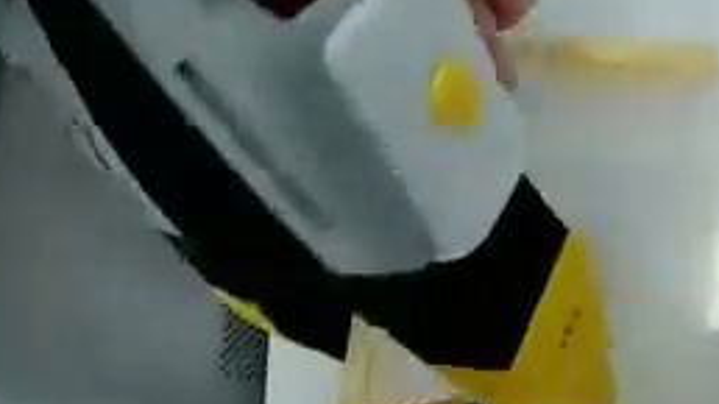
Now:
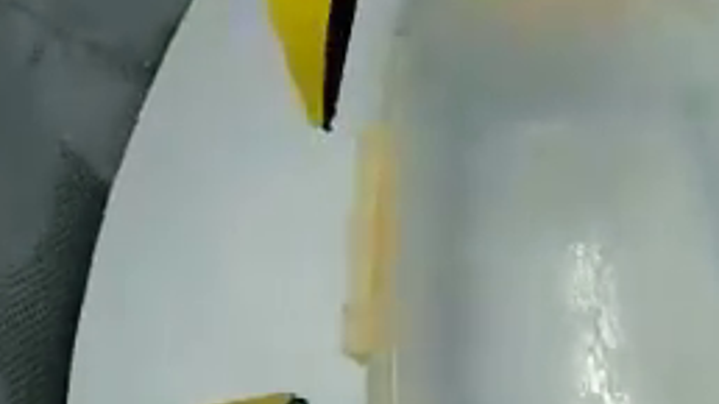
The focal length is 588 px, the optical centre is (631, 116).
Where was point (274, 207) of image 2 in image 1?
out of view
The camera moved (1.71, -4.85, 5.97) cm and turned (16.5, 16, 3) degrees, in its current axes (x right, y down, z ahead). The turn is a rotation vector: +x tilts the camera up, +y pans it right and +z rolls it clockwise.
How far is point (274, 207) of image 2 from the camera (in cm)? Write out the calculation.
Match in image 1: out of view, so can't triangulate
Estimated depth ~ 20.8 cm
